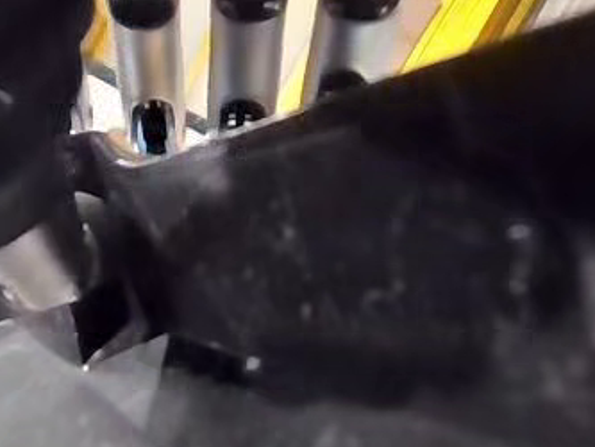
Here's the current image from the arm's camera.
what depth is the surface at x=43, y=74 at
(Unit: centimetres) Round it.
7 cm
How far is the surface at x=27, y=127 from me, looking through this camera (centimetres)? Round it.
7 cm
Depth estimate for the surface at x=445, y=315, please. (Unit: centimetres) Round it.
7 cm
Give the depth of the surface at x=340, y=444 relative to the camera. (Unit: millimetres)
77 mm
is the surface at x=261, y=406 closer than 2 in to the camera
nope
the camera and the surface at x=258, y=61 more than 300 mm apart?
nope
